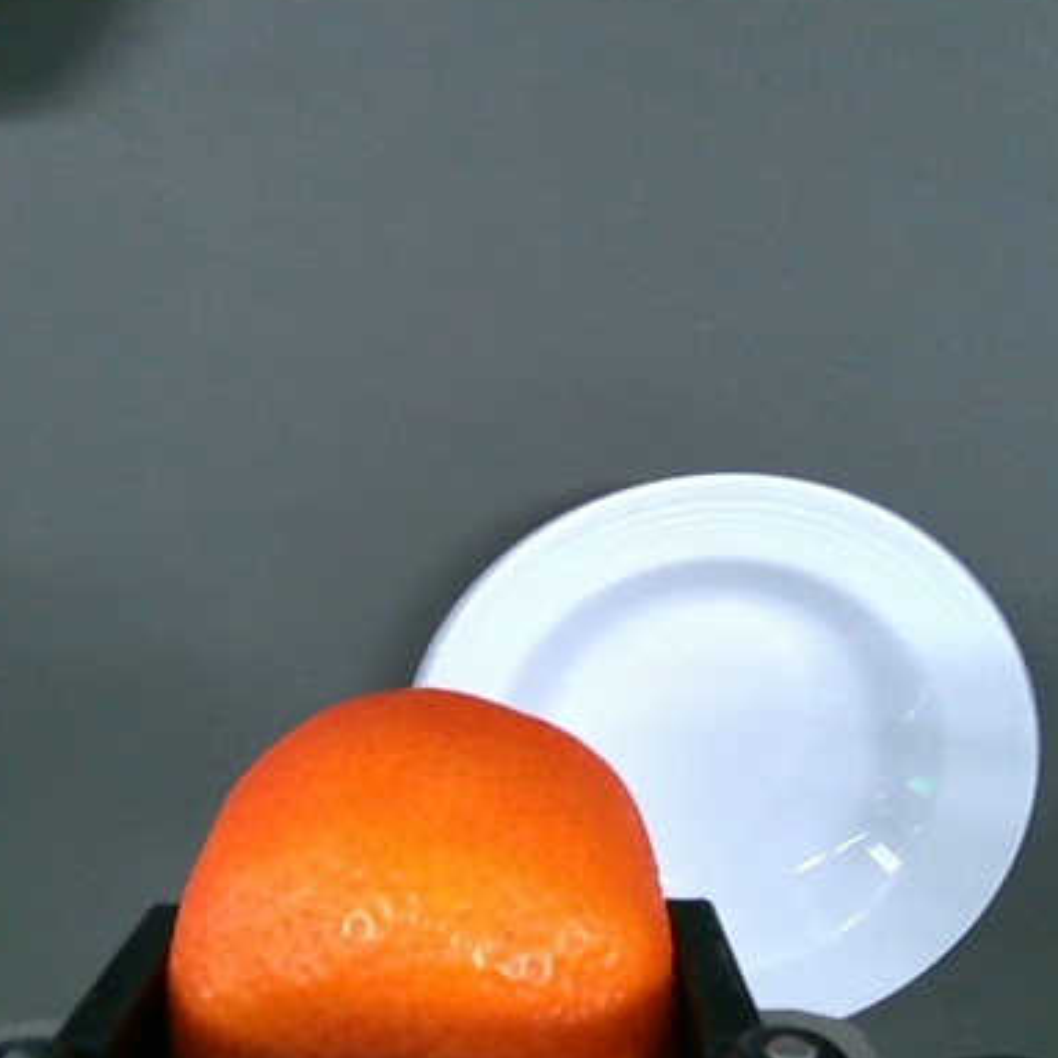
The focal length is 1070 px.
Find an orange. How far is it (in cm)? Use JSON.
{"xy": [424, 995], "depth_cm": 11.9}
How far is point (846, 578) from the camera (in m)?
0.36
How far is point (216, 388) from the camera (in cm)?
38.4
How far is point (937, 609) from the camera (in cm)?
36.1
